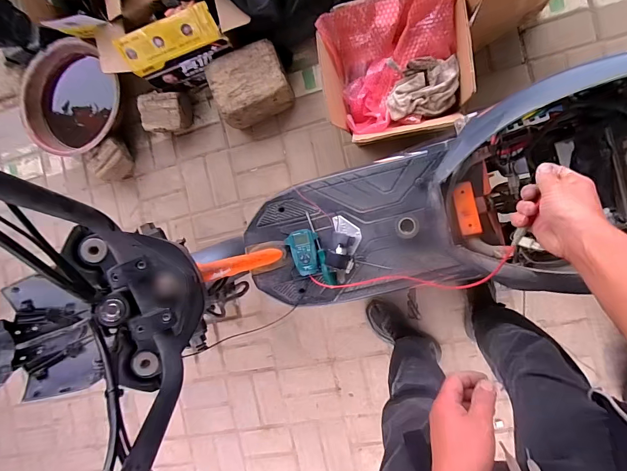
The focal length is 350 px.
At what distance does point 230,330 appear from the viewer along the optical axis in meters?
1.175

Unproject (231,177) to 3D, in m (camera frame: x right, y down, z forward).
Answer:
(-0.279, -0.198, 1.187)

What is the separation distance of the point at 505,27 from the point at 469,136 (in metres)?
0.670

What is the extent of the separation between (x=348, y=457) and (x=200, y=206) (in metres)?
0.957

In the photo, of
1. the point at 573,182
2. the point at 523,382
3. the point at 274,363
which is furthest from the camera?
the point at 274,363

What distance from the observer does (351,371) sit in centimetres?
113.9

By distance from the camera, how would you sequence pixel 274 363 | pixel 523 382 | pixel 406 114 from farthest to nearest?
pixel 274 363 > pixel 406 114 > pixel 523 382

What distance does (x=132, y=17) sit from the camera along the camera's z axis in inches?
40.36

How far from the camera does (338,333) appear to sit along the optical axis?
45.25 inches

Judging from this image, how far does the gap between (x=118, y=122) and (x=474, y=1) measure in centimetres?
105.8

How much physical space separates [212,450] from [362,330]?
0.653 m

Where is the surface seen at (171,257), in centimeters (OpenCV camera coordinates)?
(-19.4, 3.0, 47.8)

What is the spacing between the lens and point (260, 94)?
1.039 m

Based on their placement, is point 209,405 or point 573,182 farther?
point 209,405

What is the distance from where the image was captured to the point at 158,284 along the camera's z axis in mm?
420

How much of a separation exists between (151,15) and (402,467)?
127.7 cm

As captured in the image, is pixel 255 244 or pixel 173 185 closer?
pixel 255 244

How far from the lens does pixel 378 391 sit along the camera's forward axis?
111.8 cm

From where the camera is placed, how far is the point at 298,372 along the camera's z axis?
116.3 centimetres

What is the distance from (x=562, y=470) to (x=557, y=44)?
112.5 centimetres

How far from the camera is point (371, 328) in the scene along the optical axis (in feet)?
3.677

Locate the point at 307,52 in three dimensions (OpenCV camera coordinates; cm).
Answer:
(-2.1, -59.2, 113.5)

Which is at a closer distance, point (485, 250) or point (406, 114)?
point (485, 250)
